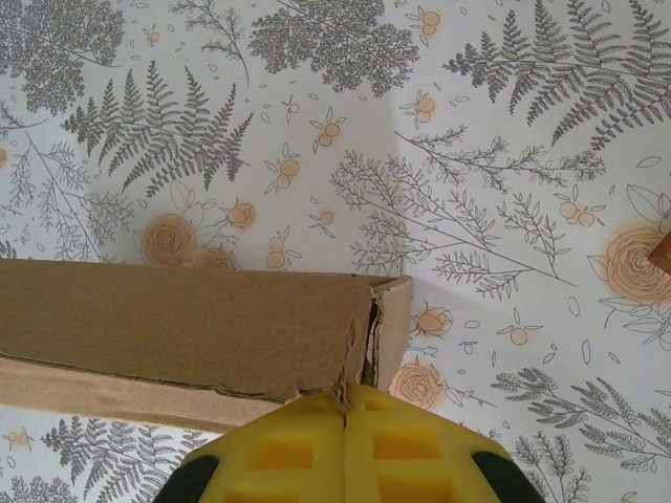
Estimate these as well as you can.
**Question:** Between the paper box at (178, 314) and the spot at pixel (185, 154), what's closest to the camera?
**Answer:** paper box at (178, 314)

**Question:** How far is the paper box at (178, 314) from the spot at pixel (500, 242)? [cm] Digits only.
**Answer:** 19.2

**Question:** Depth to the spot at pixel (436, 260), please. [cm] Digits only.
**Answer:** 24.3

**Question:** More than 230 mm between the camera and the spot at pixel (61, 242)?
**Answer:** yes

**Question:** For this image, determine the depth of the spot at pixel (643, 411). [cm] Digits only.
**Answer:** 21.1

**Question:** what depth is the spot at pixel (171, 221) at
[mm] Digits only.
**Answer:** 284

